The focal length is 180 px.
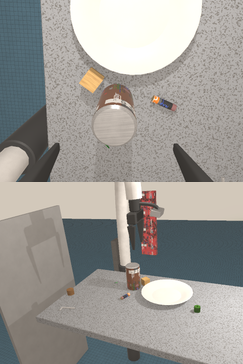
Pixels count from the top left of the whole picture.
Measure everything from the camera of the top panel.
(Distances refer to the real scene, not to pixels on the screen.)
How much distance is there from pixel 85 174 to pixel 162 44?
1.117ft

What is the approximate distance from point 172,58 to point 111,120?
16.3 cm

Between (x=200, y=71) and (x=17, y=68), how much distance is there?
1.083 m

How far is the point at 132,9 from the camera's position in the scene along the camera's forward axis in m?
0.317

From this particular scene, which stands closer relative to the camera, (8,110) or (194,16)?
(194,16)

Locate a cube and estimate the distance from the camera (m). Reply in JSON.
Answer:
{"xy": [91, 80], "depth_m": 0.328}

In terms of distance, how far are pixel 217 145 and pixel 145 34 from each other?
286 millimetres

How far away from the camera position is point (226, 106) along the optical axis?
14.79 inches

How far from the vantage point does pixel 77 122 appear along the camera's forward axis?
389 mm

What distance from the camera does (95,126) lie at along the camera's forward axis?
255 millimetres

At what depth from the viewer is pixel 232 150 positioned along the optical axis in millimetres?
405

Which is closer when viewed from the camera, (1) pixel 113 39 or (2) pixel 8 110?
(1) pixel 113 39

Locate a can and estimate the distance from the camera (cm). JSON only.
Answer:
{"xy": [114, 116], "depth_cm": 25.1}

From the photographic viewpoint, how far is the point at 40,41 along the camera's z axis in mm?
1029

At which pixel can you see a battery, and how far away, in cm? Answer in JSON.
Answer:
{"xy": [164, 103], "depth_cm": 35.9}

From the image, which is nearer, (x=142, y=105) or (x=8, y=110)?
(x=142, y=105)

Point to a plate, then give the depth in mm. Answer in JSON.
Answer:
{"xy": [135, 14], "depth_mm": 320}

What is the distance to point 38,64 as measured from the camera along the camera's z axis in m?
1.070

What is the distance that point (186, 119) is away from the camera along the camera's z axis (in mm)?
385

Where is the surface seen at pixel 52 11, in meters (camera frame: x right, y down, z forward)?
(-0.129, -0.148, 0.322)

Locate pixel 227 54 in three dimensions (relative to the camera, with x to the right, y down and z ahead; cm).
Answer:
(20.1, -7.0, 34.5)
